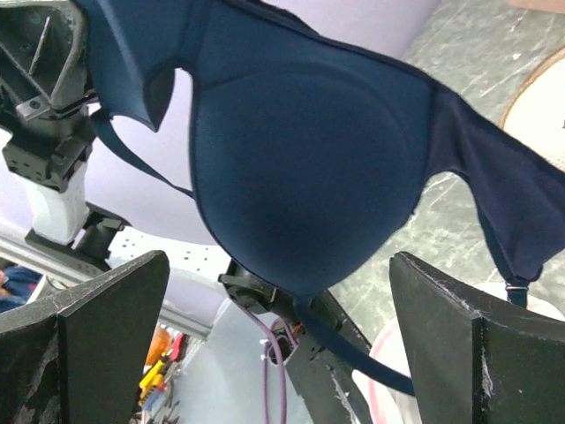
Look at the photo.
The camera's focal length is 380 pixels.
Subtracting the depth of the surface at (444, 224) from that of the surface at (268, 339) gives 179mm.
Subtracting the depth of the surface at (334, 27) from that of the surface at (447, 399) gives -696mm.
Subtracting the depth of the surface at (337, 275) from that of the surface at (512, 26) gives 389mm.
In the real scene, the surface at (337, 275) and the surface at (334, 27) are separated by 744mm, point to point.
